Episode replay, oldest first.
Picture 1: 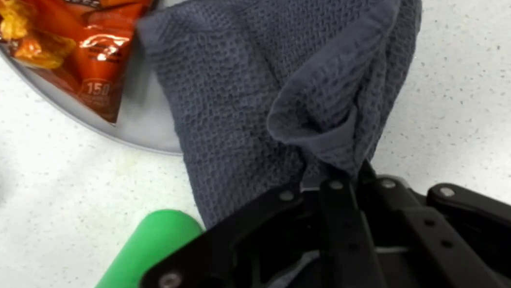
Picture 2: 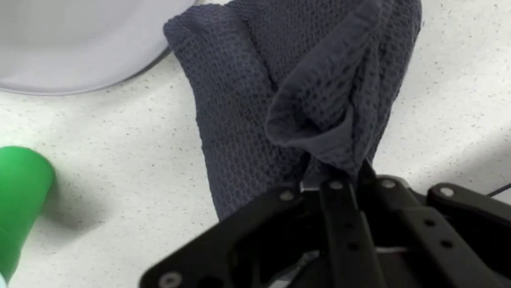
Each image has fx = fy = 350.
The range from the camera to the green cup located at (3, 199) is 28.9 cm.
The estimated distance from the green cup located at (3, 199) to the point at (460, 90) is 39.7 cm.
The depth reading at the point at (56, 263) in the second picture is 43.5 cm.
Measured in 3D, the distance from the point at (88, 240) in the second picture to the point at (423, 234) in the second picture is 40.7 cm.
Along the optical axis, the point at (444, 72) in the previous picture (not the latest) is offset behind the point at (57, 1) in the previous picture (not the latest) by 6.3 cm.
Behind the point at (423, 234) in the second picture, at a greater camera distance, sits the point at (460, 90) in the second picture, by 22.7 cm.
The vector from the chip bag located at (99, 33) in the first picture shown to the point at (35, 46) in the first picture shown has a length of 3.2 cm.
